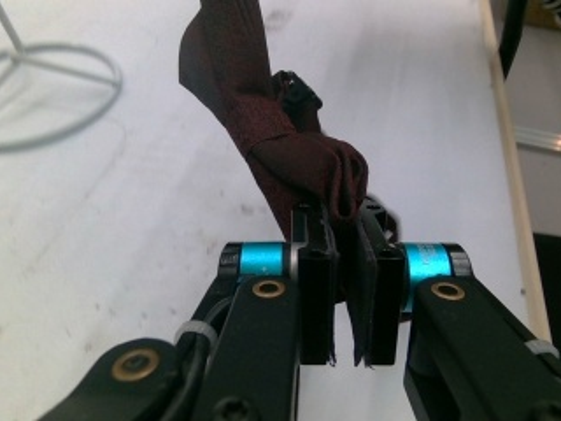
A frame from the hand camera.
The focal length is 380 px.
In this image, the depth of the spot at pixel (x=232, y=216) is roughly 23.4cm.
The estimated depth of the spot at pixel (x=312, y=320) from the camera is 8.0cm.
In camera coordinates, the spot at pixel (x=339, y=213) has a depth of 9.2cm.
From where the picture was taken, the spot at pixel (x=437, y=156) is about 26.8cm away.
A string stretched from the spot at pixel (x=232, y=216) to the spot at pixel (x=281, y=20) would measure 25.2cm.
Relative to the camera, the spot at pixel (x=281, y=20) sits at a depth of 38.7cm.
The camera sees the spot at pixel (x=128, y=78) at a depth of 32.1cm.
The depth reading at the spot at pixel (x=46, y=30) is 36.8cm.
